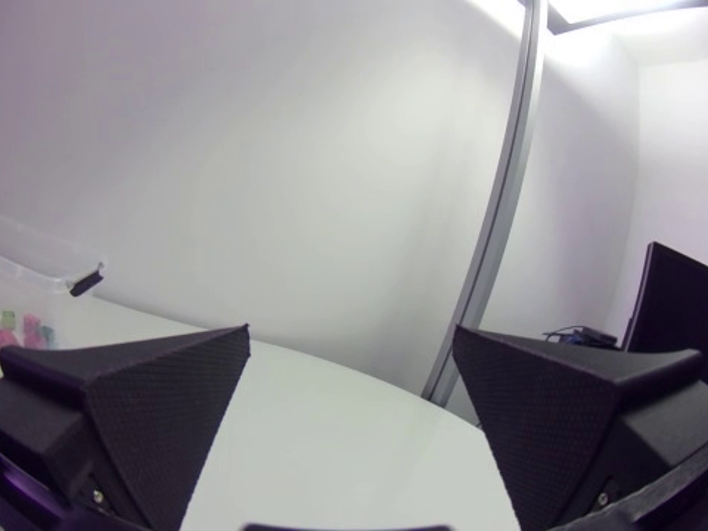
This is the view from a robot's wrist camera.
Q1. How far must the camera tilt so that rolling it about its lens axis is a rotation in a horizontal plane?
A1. 84°.

